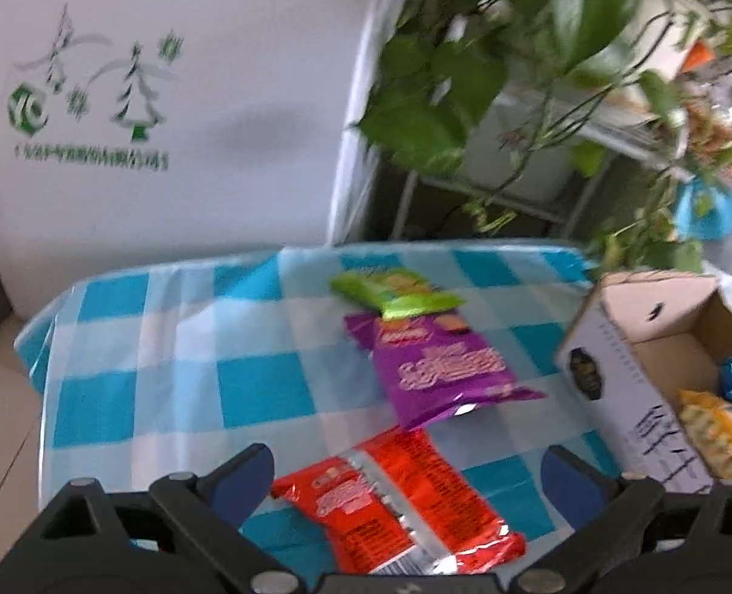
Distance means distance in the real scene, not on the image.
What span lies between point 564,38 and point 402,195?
1.385 feet

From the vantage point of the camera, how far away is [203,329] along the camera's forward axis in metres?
0.302

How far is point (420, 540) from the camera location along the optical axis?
0.593ft

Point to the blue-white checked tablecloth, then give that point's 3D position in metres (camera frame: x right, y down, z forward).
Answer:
(182, 360), at (-0.121, 0.039, 0.278)

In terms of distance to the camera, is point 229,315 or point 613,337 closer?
point 613,337

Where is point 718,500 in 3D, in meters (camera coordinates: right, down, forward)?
(0.072, 0.040, 0.065)

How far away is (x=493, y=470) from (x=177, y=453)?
0.600ft

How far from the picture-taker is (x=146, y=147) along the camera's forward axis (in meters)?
0.355

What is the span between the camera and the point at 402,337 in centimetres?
28.4

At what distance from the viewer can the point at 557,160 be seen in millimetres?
585

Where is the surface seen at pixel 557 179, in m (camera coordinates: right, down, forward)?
(0.274, -0.177, 0.605)

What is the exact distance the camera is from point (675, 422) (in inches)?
8.27

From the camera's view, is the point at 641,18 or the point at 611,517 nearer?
the point at 611,517

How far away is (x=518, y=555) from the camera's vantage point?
0.195 meters

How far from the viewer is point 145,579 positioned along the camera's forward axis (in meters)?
0.053

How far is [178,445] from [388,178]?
499 millimetres

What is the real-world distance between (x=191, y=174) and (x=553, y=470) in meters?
0.363

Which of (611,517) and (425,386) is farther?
(425,386)
